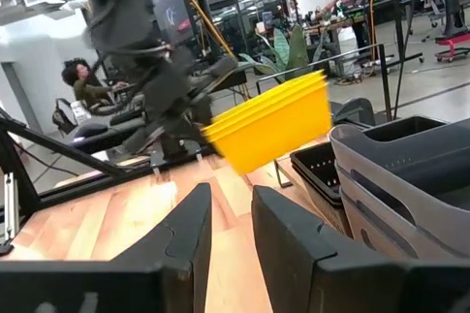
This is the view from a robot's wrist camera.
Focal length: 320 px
**From the camera, how far is the grey baskets near (440, 177)?**
24.8 cm

